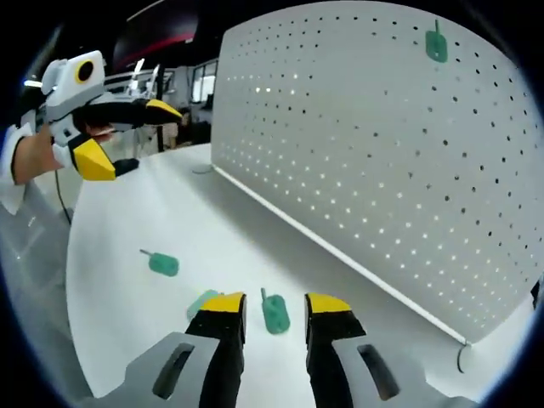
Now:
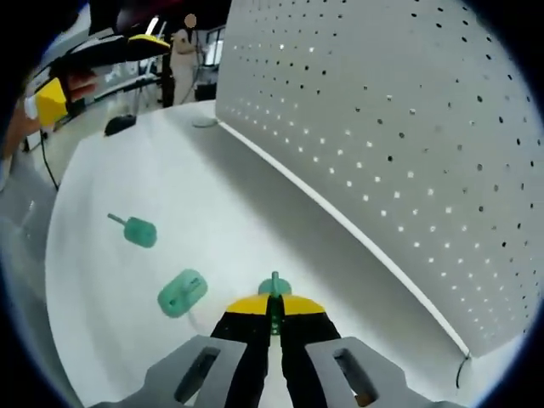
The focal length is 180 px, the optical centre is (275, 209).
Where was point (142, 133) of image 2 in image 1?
[147, 177]
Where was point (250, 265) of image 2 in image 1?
[256, 285]
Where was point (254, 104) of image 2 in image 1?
[247, 153]
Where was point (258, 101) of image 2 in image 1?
[250, 151]
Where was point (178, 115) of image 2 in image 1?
[176, 160]
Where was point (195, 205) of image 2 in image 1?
[206, 242]
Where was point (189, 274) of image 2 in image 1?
[211, 294]
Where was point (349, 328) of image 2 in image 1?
hidden
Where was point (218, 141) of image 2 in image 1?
[217, 186]
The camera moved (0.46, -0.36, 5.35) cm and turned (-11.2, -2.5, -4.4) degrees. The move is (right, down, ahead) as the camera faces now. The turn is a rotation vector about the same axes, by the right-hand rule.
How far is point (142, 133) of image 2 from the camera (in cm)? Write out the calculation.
In image 1: (147, 177)
Lens distortion: too large to triangulate
Depth ≈ 29.8 cm
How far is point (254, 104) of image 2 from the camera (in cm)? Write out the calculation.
In image 1: (247, 153)
Lens distortion: too large to triangulate
Depth ≈ 25.1 cm
